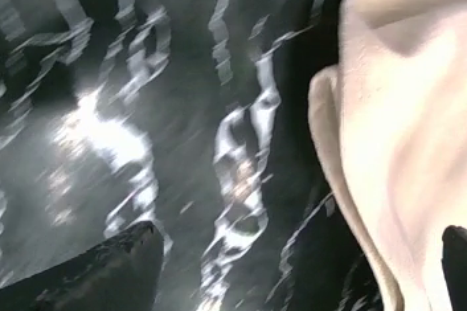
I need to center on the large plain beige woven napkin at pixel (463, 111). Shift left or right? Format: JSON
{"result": "right"}
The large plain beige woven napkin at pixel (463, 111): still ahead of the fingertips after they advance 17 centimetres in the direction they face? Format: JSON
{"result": false}
